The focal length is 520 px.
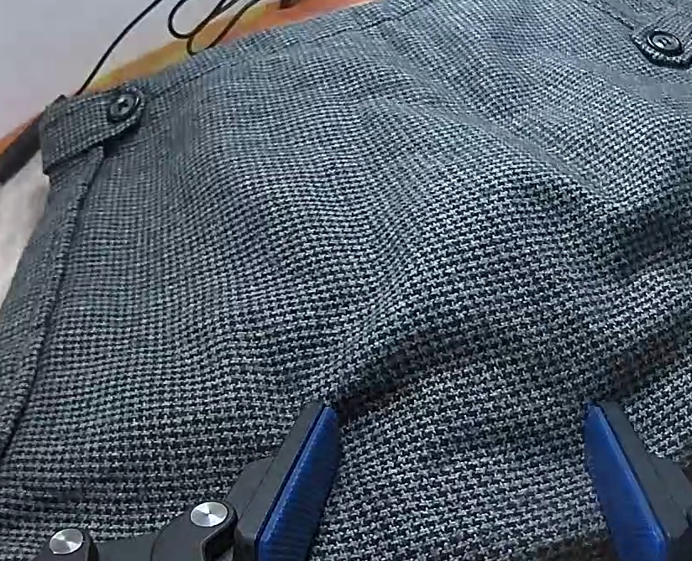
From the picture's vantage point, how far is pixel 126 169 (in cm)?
21.1

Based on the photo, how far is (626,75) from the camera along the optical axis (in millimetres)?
176

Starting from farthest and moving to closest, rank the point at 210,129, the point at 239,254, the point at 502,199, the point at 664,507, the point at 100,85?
the point at 100,85 → the point at 210,129 → the point at 239,254 → the point at 502,199 → the point at 664,507

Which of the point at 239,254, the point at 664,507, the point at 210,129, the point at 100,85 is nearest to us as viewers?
the point at 664,507

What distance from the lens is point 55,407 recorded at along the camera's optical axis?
0.13 meters

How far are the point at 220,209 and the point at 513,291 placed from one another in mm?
106

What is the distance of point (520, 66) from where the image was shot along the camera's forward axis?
0.19 m

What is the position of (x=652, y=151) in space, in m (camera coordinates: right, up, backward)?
(0.089, 0.040, -0.130)

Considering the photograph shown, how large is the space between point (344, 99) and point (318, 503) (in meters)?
0.15

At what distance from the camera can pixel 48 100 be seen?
0.34 m

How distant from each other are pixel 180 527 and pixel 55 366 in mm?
90

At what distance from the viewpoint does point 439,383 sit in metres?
0.12

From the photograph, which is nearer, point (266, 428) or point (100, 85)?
point (266, 428)

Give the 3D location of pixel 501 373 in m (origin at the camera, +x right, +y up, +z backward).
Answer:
(0.035, -0.022, -0.113)

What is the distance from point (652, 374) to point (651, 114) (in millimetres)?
92

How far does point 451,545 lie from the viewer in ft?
0.30

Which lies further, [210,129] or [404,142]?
[210,129]

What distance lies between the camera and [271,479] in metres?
0.09

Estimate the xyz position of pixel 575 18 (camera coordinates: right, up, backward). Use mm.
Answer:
(105, 130, -209)

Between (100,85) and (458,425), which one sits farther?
(100,85)

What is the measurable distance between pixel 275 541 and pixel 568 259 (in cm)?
9.6

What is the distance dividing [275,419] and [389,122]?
113mm

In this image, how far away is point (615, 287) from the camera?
0.12m
